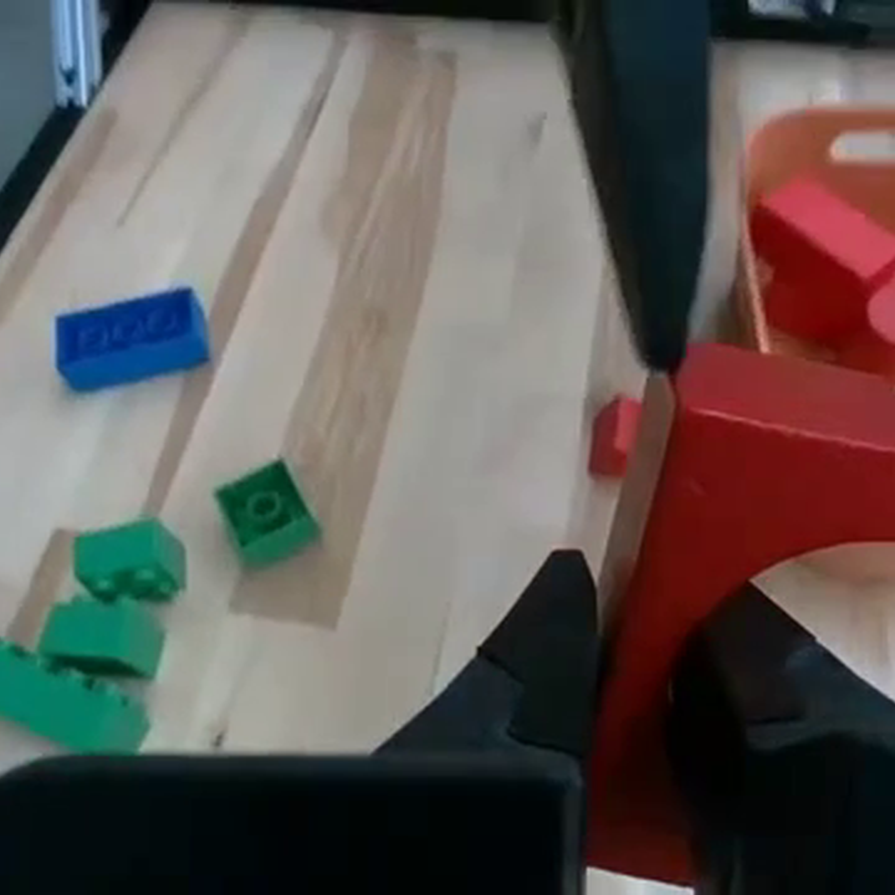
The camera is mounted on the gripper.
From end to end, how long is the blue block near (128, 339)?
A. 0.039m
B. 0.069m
B.
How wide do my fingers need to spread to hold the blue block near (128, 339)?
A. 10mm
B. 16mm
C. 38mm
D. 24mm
C.
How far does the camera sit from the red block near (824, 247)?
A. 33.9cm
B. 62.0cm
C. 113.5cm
A.
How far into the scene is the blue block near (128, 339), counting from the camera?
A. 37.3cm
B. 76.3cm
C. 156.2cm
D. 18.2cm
A.
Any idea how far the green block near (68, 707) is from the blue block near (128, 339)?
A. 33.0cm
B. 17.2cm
B.
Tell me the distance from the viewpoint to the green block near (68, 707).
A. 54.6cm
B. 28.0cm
B.
